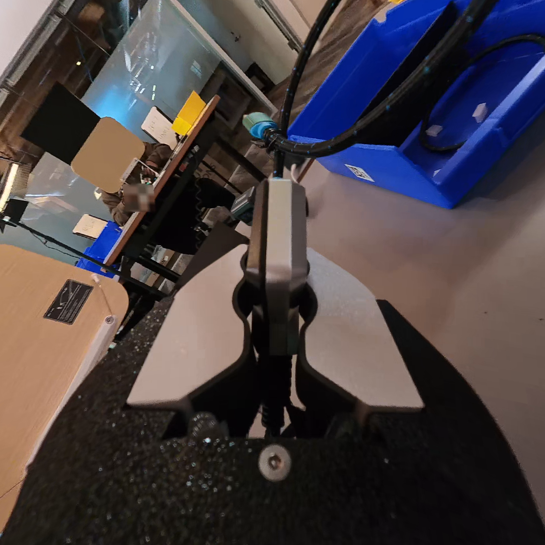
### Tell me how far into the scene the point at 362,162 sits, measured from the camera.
approx. 31.0 cm

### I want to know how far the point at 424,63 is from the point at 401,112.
approx. 31.4 cm

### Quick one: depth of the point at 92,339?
approx. 42.2 cm

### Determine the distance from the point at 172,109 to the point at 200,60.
approx. 71.2 cm

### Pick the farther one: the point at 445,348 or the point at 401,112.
the point at 401,112

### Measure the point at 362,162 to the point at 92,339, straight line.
approx. 45.3 cm

